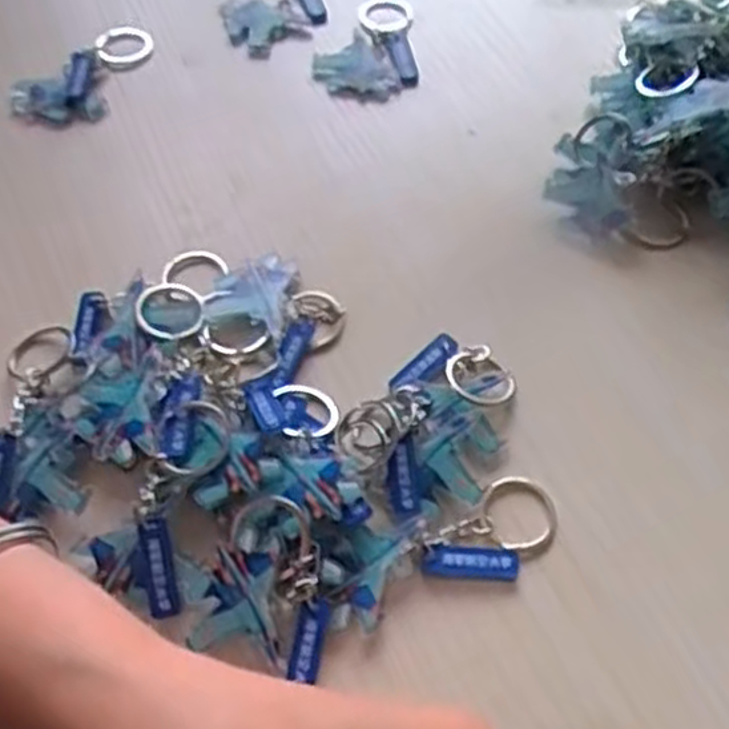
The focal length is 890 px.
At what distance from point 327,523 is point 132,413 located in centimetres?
7.6

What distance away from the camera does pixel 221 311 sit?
1.086ft

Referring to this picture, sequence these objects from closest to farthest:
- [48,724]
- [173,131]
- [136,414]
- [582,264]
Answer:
1. [48,724]
2. [136,414]
3. [582,264]
4. [173,131]

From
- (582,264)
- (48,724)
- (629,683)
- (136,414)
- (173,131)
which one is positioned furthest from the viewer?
(173,131)

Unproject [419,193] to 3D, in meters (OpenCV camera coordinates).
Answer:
(0.024, -0.073, 0.380)

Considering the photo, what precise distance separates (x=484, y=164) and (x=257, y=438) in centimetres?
16.7

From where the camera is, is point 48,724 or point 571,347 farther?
point 571,347

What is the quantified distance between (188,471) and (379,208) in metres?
0.146

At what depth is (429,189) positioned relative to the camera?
0.381 metres

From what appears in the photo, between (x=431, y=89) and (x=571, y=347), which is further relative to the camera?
(x=431, y=89)

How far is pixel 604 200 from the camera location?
13.54 inches

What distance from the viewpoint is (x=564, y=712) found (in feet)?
0.834

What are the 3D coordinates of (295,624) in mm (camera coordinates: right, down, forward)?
(-20, 76, 267)

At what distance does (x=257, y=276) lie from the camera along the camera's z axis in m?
0.338

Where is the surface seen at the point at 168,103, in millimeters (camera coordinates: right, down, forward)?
(-89, -119, 410)

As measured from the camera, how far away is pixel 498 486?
0.290 meters

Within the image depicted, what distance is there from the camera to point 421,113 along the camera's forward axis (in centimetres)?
39.9

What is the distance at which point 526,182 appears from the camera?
37.0cm

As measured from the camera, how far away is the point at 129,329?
0.328 metres

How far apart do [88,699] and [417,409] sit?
142 mm

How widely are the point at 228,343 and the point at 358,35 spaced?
177 millimetres

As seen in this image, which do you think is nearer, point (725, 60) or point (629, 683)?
point (629, 683)

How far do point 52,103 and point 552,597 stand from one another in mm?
292
